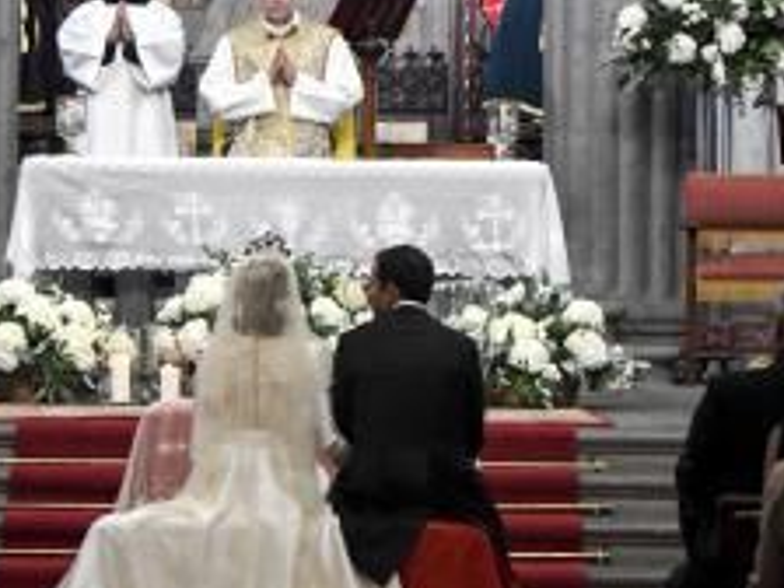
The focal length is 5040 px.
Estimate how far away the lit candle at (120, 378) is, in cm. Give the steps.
Endpoints: (120, 351), (121, 404)
True size ~ 21.8 cm
Size in pixels = sqrt((121 - 120)**2 + (404 - 351)**2) = 53 px
Depth = focal length * true size / size in pixels = 5040 * 21.8 / 53 = 2073.1 cm
